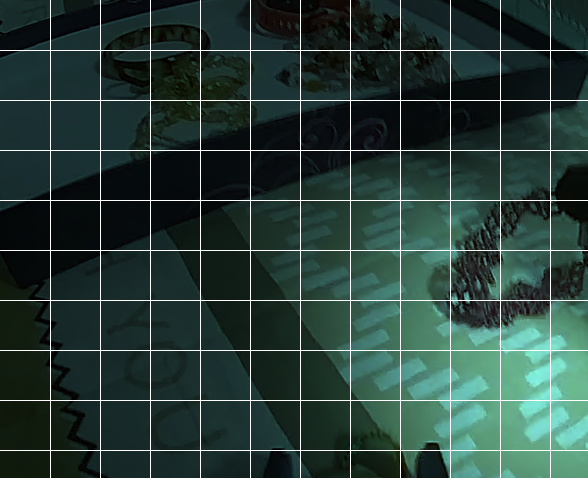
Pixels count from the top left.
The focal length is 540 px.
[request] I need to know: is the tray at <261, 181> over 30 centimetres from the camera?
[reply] No.
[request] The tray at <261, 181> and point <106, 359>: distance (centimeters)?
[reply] About 8.6 centimetres.
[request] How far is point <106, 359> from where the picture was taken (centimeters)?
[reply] About 14.9 centimetres.
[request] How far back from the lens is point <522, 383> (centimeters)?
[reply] About 14.4 centimetres.
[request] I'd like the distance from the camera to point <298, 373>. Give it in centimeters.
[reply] About 14.7 centimetres.
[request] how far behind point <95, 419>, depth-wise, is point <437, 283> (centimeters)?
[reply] About 3.9 centimetres.
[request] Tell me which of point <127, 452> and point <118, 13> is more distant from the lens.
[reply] Point <118, 13>.
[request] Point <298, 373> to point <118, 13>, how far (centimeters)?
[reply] About 26.0 centimetres.
